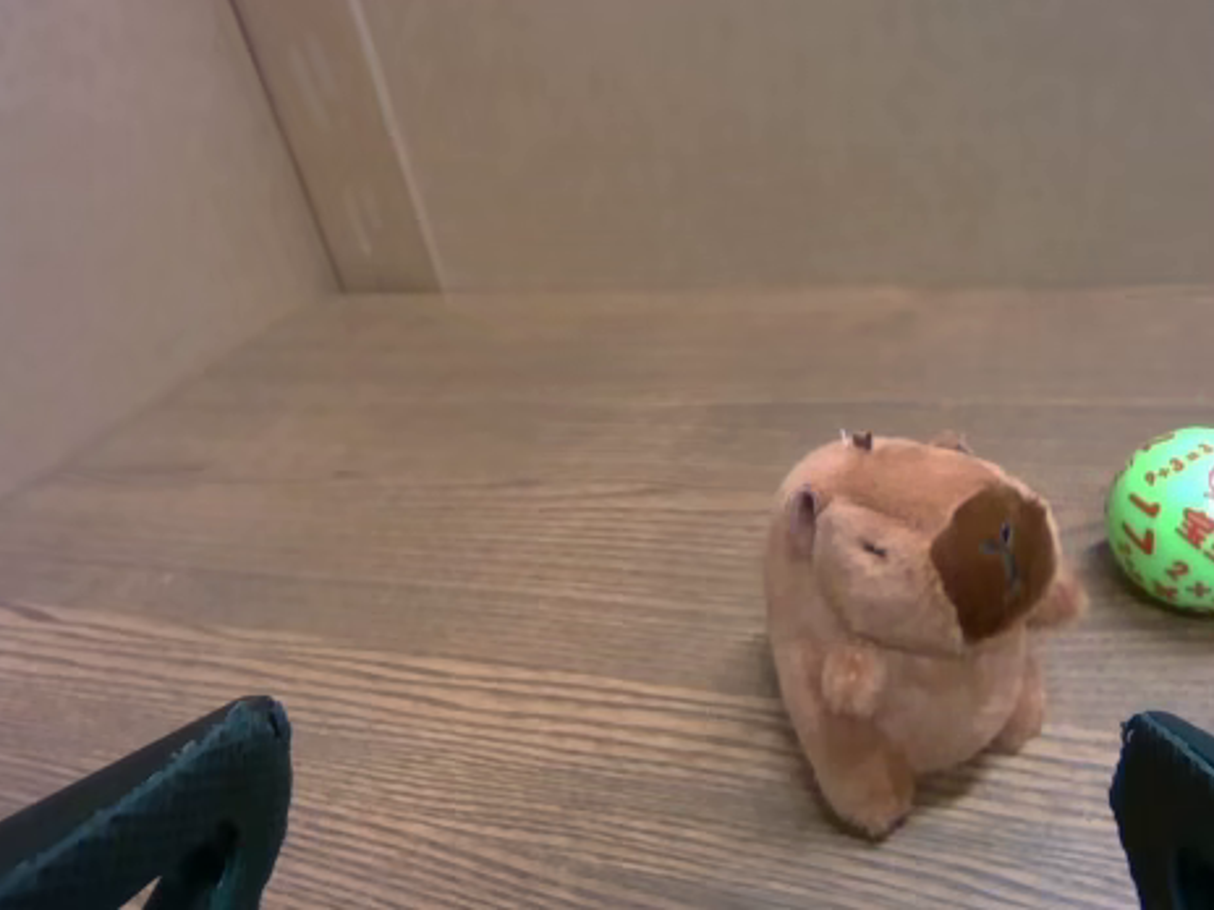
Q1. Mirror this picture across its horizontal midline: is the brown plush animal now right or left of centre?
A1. right

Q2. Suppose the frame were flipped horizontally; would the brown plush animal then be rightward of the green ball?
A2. yes

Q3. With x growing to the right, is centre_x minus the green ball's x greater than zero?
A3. no

